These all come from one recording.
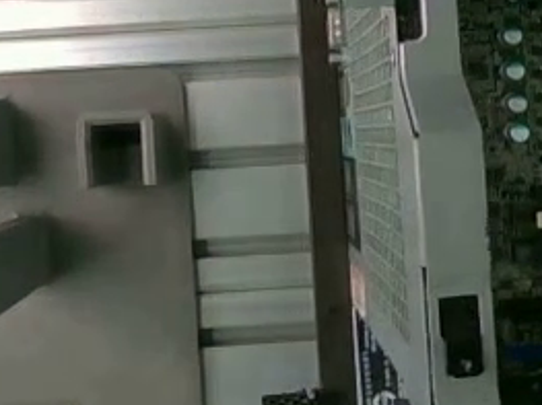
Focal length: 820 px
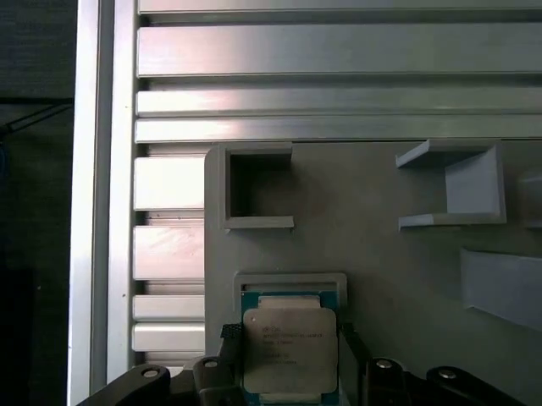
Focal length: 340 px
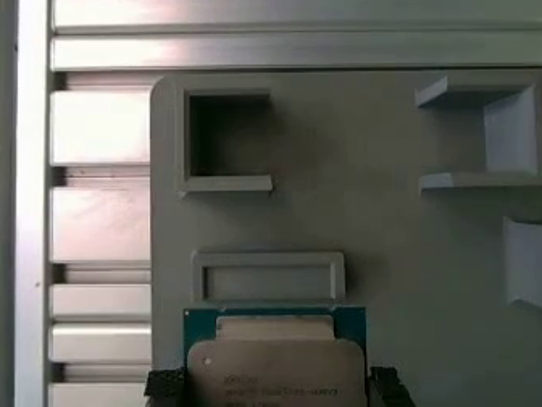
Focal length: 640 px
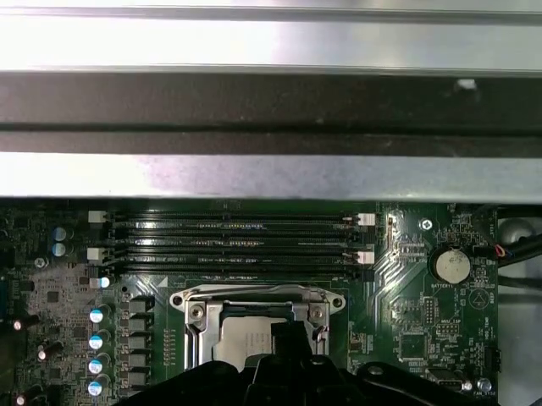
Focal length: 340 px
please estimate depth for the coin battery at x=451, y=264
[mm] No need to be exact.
About 192 mm.
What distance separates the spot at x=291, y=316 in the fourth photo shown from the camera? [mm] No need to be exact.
About 191 mm.
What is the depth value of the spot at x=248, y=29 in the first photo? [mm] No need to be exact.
About 364 mm.
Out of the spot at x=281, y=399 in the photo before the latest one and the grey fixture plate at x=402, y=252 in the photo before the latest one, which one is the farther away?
The grey fixture plate at x=402, y=252 in the photo before the latest one.
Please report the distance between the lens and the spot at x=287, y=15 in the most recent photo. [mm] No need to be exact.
About 225 mm.
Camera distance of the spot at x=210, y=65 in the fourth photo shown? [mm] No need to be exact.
About 226 mm.
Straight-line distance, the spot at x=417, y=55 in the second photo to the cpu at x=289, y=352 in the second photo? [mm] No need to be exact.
About 180 mm.
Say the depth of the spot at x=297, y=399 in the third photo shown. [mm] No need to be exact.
About 156 mm.
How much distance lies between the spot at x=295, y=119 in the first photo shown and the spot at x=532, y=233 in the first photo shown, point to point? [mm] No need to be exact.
About 113 mm.
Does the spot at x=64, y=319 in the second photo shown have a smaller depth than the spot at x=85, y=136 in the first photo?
No.
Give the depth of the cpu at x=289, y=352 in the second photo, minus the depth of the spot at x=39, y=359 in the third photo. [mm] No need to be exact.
-111 mm.
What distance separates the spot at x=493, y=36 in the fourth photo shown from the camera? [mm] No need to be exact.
About 226 mm.
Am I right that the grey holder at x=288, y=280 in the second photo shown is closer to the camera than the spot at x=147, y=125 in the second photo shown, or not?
Yes.
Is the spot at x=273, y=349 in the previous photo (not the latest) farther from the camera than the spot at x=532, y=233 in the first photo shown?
No.
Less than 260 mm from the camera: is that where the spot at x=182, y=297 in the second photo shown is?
Yes.
